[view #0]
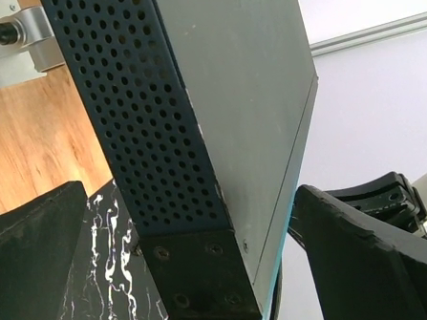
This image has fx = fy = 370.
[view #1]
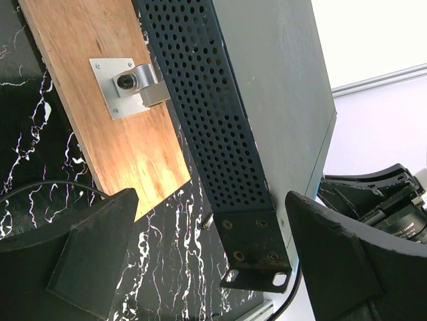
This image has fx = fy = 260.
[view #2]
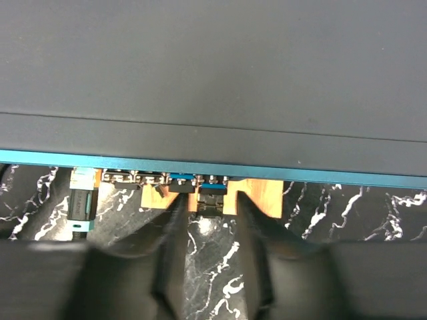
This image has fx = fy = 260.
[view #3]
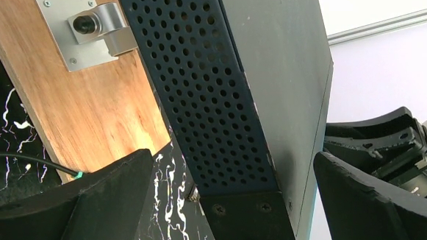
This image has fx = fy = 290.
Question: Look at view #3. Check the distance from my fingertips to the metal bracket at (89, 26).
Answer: From the fingertips, the distance to the metal bracket at (89, 26) comes to 12.7 inches.

